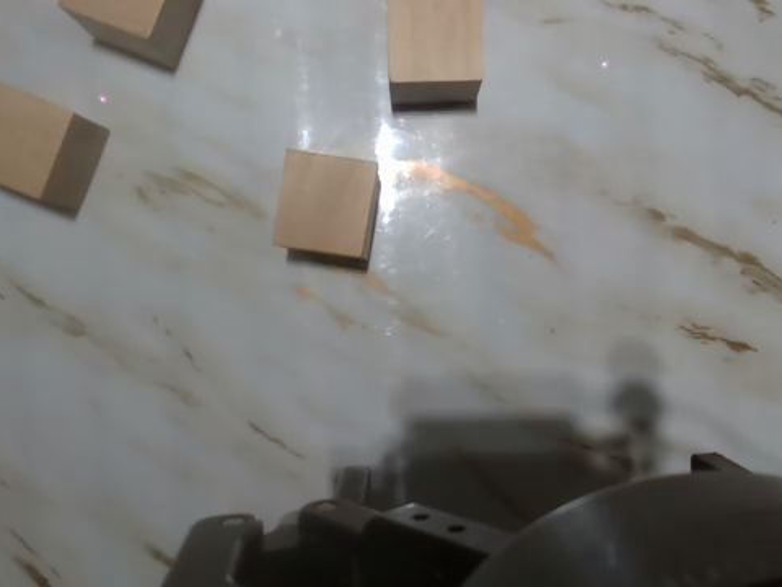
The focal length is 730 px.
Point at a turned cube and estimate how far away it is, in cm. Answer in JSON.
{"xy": [144, 26], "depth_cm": 37.5}
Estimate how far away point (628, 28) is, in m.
0.422
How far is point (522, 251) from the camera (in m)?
0.426
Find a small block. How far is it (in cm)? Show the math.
Pixel: (432, 25)
Opposite edges: (390, 52), (481, 52)
Apparent size = 481 - 390 = 91 px
Physical size ~ 4.6 cm
Depth = focal length * physical size / apparent size = 730 * 4.6 / 91 = 36.9 cm
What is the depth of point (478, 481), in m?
0.428
